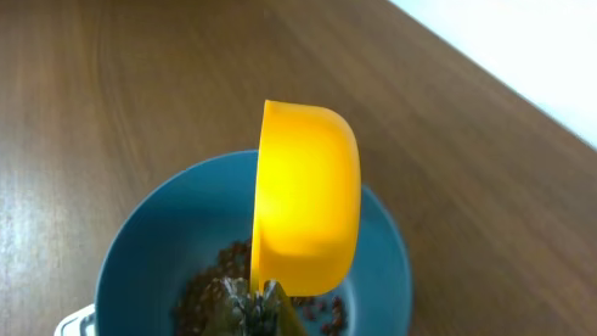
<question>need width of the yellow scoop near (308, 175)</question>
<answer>3.1 cm</answer>
